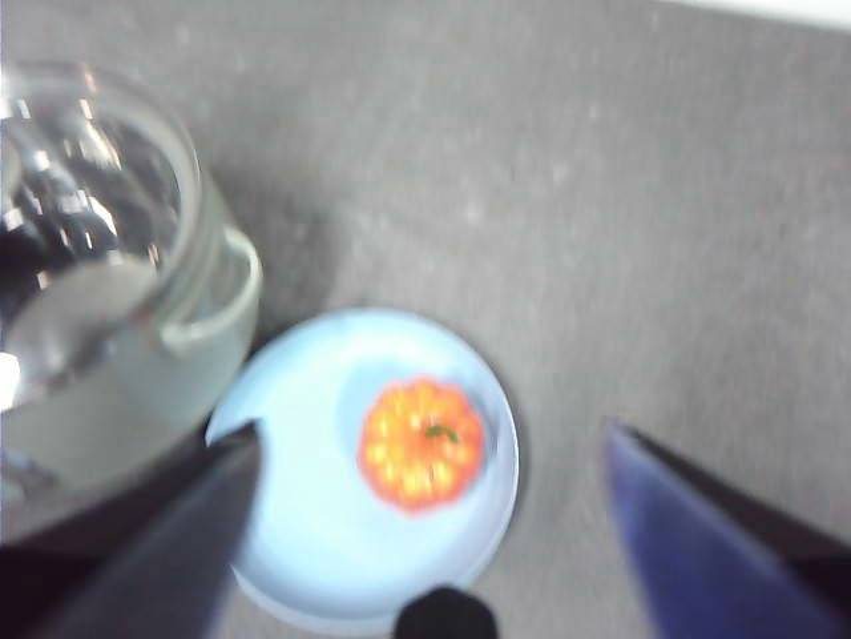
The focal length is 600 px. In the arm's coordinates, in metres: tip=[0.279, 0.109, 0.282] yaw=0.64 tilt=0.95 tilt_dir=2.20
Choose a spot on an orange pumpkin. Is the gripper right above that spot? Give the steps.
Orange pumpkin: pixel (423, 433)
Going straight down, the gripper lands at: (420, 607)
Gap right in the image ≈ -0.002 m
Gap up in the image ≈ 0.086 m
Image right, in the arm's axes = (cos(yaw), sin(yaw)) = (cos(0.64), sin(0.64)) = (0.802, 0.597)
Image up, in the arm's axes = (-sin(yaw), cos(yaw)) = (-0.597, 0.802)
Move = gap right × image right + gap up × image up = -0.002 × (0.802, 0.597) + 0.086 × (-0.597, 0.802) = (-0.053, 0.068) m
New position = tip + move = (0.279, 0.109) + (-0.053, 0.068) = (0.226, 0.177) m
Distance to move = √((-0.053)² + 0.068²) = 0.086 m
Lined up (within 0.02 m)? 0.086 ≥ 0.02, so no
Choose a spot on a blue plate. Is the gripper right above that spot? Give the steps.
Blue plate: pixel (333, 559)
Going straight down, the gripper lands at: (420, 607)
Gap right in the image ≈ -0.056 m
Gap up in the image ≈ 0.025 m
Image right, in the arm's axes = (cos(yaw), sin(yaw)) = (cos(0.64), sin(0.64)) = (0.802, 0.597)
Image up, in the arm's axes = (-sin(yaw), cos(yaw)) = (-0.597, 0.802)
Move = gap right × image right + gap up × image up = -0.056 × (0.802, 0.597) + 0.025 × (-0.597, 0.802) = (-0.060, -0.013) m
New position = tip + move = (0.279, 0.109) + (-0.060, -0.013) = (0.219, 0.096) m
Distance to move = √((-0.060)² + (-0.013)²) = 0.061 m
Lined up (within 0.02 m)? 0.061 ≥ 0.02, so no
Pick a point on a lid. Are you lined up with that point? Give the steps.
Lid: pixel (99, 216)
Going straight down, the gripper lands at: (420, 607)
Gap right in the image ≈ -0.240 m
Gap up in the image ≈ 0.246 m
Image right, in the arm's axes = (cos(yaw), sin(yaw)) = (cos(0.64), sin(0.64)) = (0.802, 0.597)
Image up, in the arm's axes = (-sin(yaw), cos(yaw)) = (-0.597, 0.802)
Move = gap right × image right + gap up × image up = -0.240 × (0.802, 0.597) + 0.246 × (-0.597, 0.802) = (-0.339, 0.054) m
New position = tip + move = (0.279, 0.109) + (-0.339, 0.054) = (-0.060, 0.163) m
Distance to move = √((-0.339)² + 0.054²) = 0.343 m
Lined up (within 0.02 m)? 0.343 ≥ 0.02, so no
